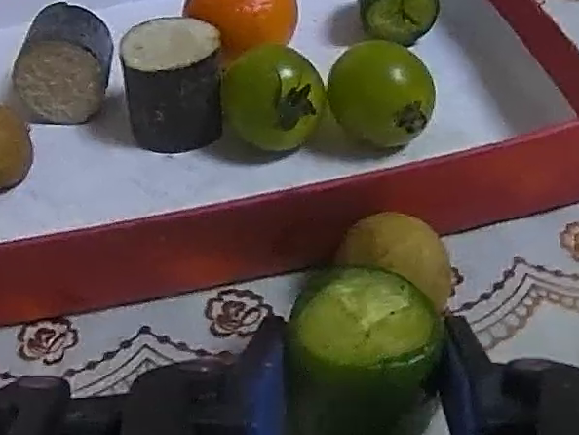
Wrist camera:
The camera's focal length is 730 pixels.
A vertical line starts at the photo's centre and slides sideways. To cross the green fruit @ column 380, row 87 before reaching a side edge, which way should it slide, left or right?
right
Would the green fruit @ column 380, row 87 mostly fit inside a crop of the image's left half?
no
